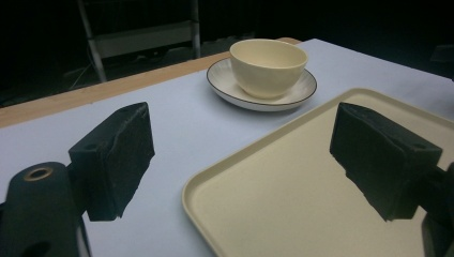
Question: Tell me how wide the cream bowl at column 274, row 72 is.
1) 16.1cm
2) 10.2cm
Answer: 2)

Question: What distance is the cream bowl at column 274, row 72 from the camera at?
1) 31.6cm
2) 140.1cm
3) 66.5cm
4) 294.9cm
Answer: 1)

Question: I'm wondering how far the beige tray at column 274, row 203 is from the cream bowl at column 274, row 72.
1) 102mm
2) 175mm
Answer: 2)

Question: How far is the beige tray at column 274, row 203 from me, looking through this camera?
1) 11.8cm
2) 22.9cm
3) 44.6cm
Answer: 2)

